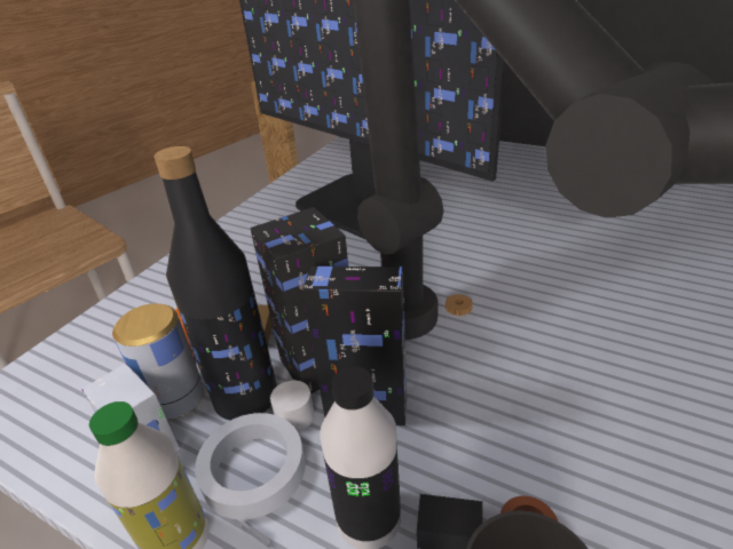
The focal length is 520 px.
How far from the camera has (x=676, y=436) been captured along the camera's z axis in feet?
1.731

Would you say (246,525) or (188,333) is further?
(188,333)

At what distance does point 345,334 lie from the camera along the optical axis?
48.9cm

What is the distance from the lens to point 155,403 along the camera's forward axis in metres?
0.508

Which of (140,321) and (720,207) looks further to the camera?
(720,207)

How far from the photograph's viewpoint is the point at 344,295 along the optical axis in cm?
46.2

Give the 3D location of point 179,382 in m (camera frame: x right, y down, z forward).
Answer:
(-0.203, 0.117, 0.564)

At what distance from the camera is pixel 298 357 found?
1.856ft

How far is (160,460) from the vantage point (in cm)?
39.8

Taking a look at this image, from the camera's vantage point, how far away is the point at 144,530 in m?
0.413

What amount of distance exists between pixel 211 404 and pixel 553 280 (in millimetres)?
493

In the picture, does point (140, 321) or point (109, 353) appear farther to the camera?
point (109, 353)

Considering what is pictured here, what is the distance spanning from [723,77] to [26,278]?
1606 mm

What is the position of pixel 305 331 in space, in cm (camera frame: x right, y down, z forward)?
(-6.5, 6.0, 55.2)

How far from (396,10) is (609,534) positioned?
1.645 ft

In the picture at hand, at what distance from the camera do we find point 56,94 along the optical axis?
8.090 feet

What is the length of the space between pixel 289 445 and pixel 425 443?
5.52 inches
